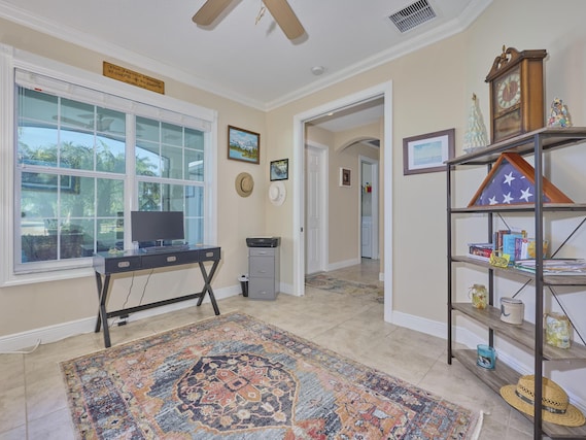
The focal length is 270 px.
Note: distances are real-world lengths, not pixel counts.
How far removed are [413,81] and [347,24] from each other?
2.78 ft

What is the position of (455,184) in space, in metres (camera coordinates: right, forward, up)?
(1.43, 2.50, 0.31)

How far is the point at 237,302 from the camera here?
11.4 ft

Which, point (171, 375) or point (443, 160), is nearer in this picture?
point (171, 375)

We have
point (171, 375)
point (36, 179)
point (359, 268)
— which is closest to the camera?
point (171, 375)

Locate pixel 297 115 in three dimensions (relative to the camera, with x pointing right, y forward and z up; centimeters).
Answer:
(4, 377, 144)

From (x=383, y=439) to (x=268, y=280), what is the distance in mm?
2382

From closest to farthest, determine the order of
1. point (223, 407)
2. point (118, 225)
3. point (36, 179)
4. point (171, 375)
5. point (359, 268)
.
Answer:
point (223, 407) < point (171, 375) < point (36, 179) < point (118, 225) < point (359, 268)

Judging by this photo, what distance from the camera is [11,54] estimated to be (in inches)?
82.4

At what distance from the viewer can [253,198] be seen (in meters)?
4.04

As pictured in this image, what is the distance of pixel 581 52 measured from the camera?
5.05ft

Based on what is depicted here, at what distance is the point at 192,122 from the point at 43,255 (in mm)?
2048

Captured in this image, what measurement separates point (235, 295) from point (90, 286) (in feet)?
5.67

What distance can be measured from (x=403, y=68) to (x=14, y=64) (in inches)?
136

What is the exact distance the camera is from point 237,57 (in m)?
2.88

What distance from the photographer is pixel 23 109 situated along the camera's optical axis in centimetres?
222

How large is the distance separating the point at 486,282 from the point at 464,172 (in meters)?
0.93

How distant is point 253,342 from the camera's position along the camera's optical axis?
2.35m

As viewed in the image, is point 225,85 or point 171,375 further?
point 225,85

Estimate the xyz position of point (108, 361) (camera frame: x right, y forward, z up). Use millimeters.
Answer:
(-1397, 1988, -1065)

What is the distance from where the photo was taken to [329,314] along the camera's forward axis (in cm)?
310

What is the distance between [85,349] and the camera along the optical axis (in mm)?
2155

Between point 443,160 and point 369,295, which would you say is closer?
point 443,160
